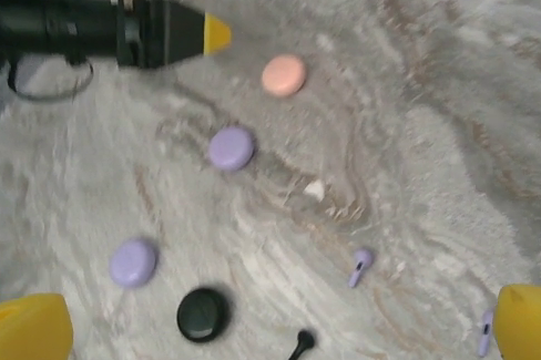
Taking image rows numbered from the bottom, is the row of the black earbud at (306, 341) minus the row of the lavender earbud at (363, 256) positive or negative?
negative
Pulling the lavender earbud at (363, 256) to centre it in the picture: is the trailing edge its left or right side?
right
